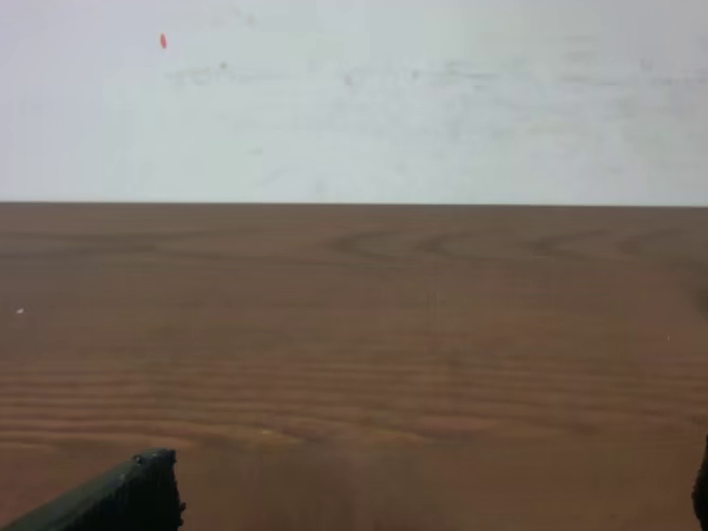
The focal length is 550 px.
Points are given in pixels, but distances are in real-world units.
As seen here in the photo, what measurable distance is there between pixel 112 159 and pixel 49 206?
88 mm

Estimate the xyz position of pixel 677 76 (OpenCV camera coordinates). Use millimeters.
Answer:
(336, -198, 528)

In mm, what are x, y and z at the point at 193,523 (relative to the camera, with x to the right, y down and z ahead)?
(-79, 128, 278)

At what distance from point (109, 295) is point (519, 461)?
1.136 feet

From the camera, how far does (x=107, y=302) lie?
18.00 inches

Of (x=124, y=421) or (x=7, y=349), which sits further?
(x=7, y=349)

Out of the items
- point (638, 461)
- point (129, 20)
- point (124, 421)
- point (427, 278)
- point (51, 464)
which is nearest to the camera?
point (638, 461)

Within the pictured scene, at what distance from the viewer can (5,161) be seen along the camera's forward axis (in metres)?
0.614

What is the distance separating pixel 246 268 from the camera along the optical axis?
0.499 m

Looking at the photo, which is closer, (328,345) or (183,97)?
(328,345)

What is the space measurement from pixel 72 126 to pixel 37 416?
346mm

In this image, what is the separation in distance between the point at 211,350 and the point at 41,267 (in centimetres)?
21.4

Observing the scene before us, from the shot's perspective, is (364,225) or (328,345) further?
(364,225)

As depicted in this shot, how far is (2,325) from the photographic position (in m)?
0.435

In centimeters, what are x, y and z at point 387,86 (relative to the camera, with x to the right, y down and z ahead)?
(3.5, -18.0, 55.2)

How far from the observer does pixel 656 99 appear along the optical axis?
1.778ft

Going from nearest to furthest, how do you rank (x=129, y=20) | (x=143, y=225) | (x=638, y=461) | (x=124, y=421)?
(x=638, y=461)
(x=124, y=421)
(x=129, y=20)
(x=143, y=225)

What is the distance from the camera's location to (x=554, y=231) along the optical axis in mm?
549

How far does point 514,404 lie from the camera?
33.6cm

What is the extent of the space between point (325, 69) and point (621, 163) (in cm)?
33.7

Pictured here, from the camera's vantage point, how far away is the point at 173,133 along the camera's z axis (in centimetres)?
58.9

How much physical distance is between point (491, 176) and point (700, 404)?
0.338m

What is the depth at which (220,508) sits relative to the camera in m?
0.285
